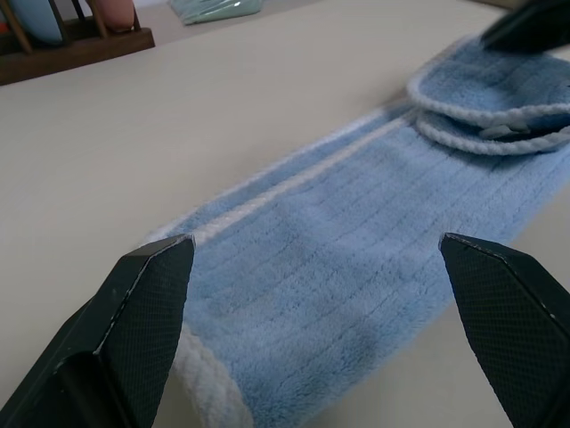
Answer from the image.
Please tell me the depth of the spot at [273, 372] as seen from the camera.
0.116 m.

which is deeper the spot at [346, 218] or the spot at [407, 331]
The spot at [346, 218].

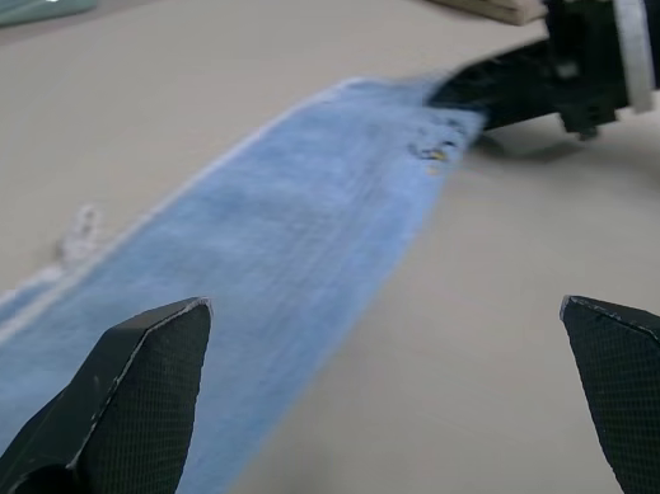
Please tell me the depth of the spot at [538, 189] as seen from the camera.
0.247 m.

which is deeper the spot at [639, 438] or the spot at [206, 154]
The spot at [206, 154].

